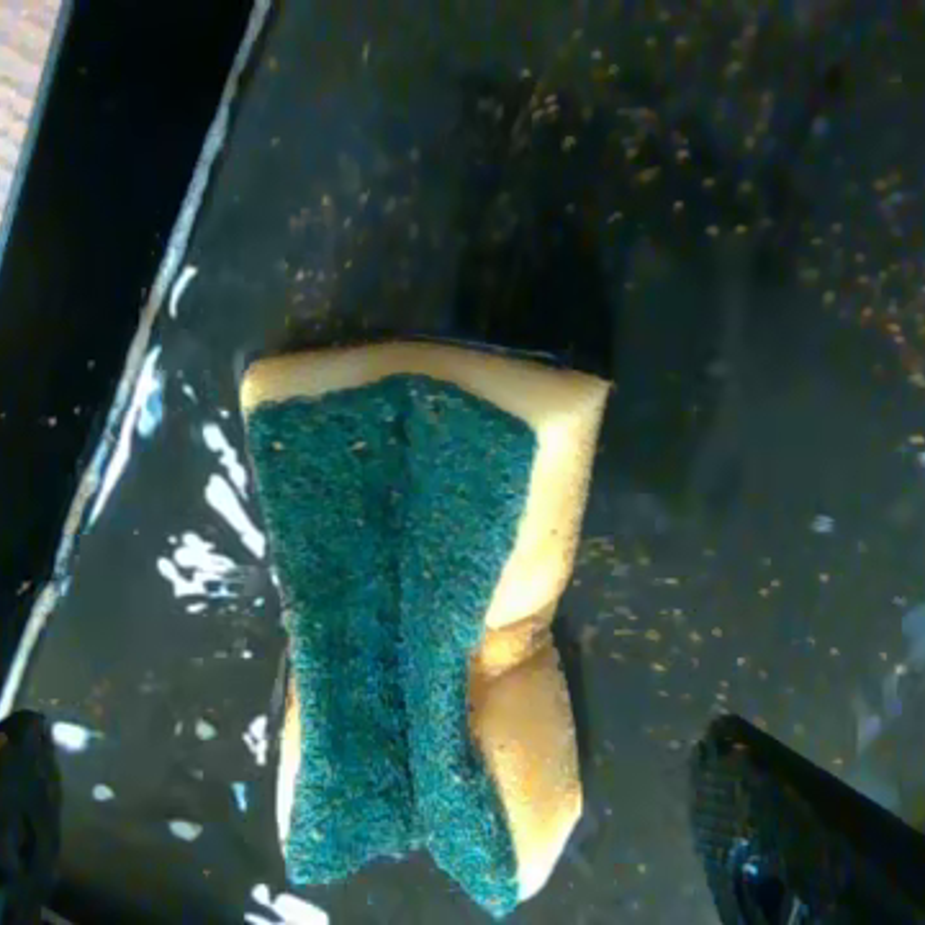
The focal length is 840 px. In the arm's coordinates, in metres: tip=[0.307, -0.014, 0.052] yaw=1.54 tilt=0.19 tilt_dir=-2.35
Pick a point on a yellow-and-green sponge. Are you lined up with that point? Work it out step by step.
Yellow-and-green sponge: pixel (420, 641)
Going straight down, the gripper lands at: (394, 654)
Offset right in the image ≈ 0.003 m
Offset up in the image ≈ 0.003 m
Image right, in the arm's axes = (cos(yaw), sin(yaw)) = (cos(1.54), sin(1.54)) = (0.031, 1.000)
Image up, in the arm's axes = (-sin(yaw), cos(yaw)) = (-1.000, 0.031)
Move = offset right × image right + offset up × image up = 0.003 × (0.031, 1.000) + 0.003 × (-1.000, 0.031) = (-0.003, 0.003) m
Goal = tip + move = (0.307, -0.014) + (-0.003, 0.003) = (0.304, -0.011) m
Length of the move = √((-0.003)² + 0.003²) = 0.004 m
Lined up (within 0.02 m)? 0.004 < 0.02, so yes
